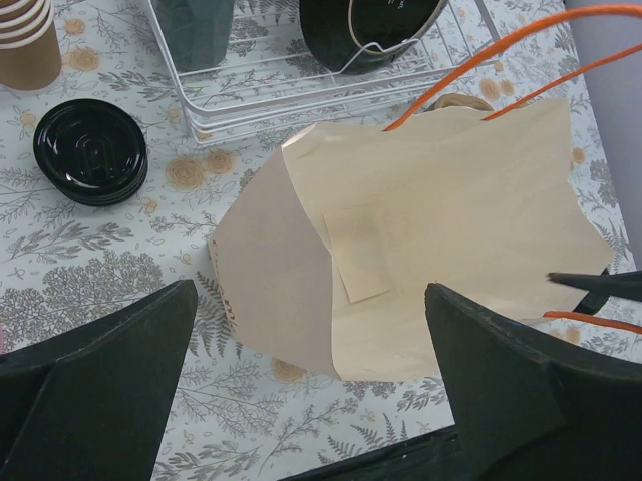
**Question:** How far off is point (84, 59) from whoever took this picture?
**Answer:** 42 centimeters

**Question:** How far off is point (316, 242) from whoever took this picture?
**Answer:** 18 centimeters

**Question:** How far off is point (346, 459) from whoever took this picture?
**Answer:** 43 centimeters

**Question:** How far off is point (141, 434) from whoever took this picture?
**Answer:** 11 centimeters

**Question:** How far off is point (530, 351) from whoever took this picture?
**Answer:** 8 centimeters

